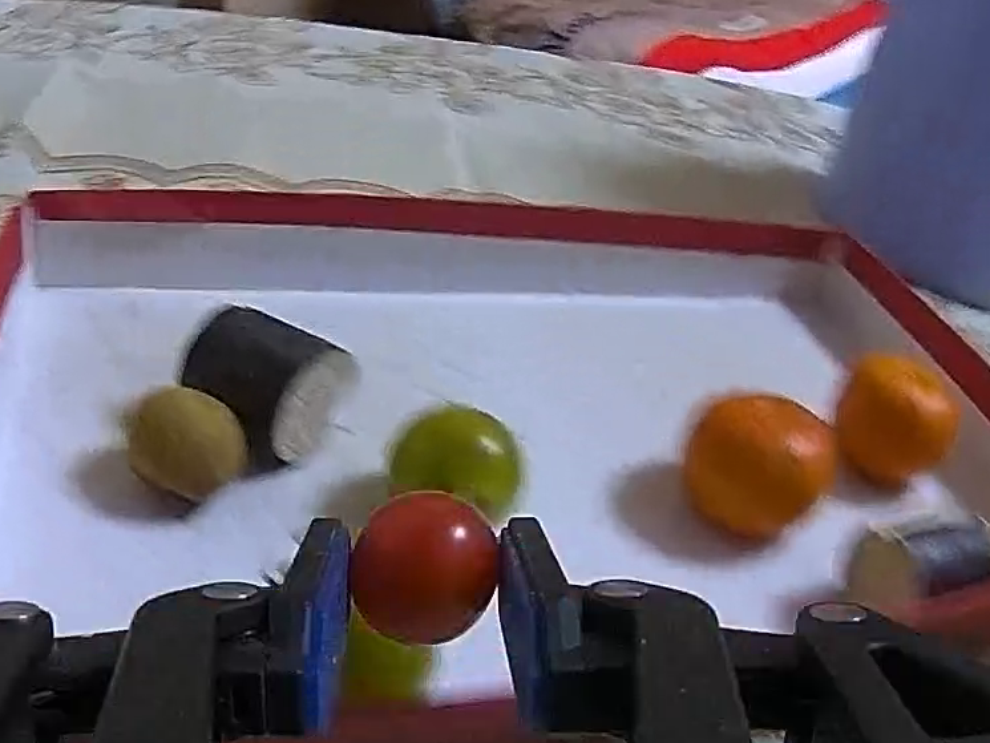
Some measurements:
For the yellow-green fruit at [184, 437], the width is 32mm.
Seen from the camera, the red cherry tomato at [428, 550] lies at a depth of 137mm.
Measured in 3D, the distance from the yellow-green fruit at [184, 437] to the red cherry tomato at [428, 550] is 114mm.
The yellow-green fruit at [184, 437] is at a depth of 235mm.
